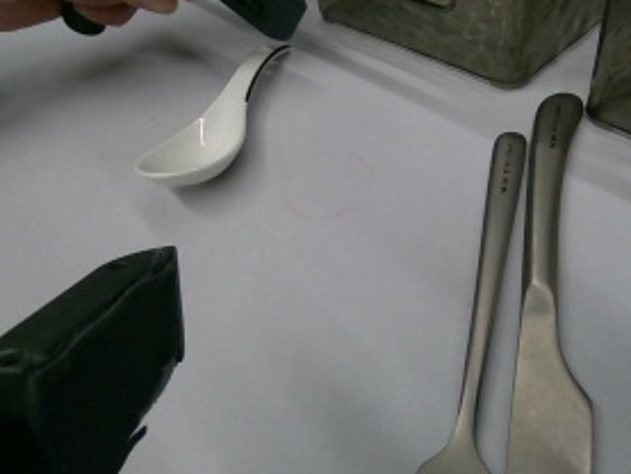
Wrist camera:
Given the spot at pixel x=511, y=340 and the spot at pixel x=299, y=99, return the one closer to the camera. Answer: Closer: the spot at pixel x=511, y=340
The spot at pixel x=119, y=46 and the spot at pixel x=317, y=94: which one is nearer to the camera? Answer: The spot at pixel x=317, y=94 is closer to the camera.
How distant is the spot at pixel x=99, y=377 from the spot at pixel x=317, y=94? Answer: That's roughly 21.7 cm.
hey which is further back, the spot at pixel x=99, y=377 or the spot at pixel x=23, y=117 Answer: The spot at pixel x=23, y=117.
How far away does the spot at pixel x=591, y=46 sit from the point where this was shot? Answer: The camera is 22.7 cm from the spot at pixel x=591, y=46.
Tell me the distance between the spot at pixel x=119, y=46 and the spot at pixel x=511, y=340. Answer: 32.6 cm or so.
